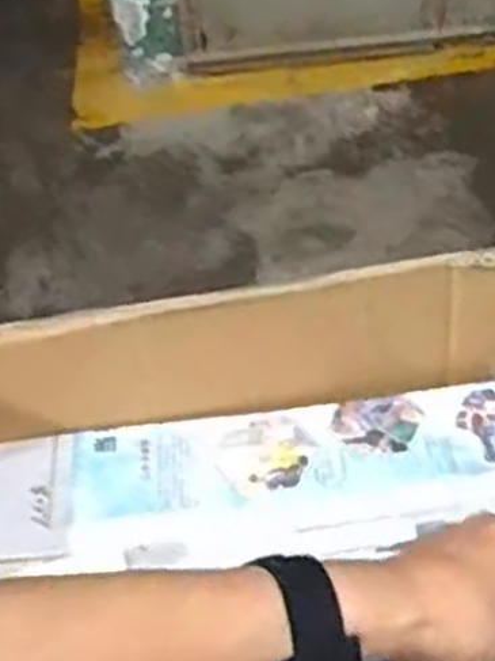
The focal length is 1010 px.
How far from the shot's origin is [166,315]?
601 mm

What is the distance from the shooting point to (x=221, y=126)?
2.002m

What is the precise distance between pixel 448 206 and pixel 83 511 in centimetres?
108.7

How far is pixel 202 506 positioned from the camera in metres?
0.608

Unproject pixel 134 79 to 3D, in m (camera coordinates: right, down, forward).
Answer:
(-0.232, -0.521, 2.081)

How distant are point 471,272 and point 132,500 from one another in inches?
9.55

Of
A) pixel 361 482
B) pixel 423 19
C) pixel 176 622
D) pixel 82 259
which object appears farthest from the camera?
pixel 423 19

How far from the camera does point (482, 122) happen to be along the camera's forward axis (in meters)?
2.299

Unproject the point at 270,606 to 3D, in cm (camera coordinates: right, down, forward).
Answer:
(1.0, 10.6, 41.0)

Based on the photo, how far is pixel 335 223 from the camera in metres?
1.771

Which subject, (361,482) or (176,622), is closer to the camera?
(176,622)

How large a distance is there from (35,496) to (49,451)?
3.1 centimetres

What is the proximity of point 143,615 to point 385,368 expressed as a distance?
0.303m

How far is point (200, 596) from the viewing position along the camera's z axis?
1.326ft

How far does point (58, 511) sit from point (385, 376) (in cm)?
21.4

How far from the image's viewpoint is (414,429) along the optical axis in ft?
2.093

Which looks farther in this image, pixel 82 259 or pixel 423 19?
pixel 423 19

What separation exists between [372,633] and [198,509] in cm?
20.4

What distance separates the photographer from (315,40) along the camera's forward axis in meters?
2.050

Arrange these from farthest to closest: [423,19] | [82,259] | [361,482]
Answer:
1. [423,19]
2. [82,259]
3. [361,482]

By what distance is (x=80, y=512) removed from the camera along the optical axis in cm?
61.3

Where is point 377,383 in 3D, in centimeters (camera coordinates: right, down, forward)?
(8.6, 3.4, 66.3)
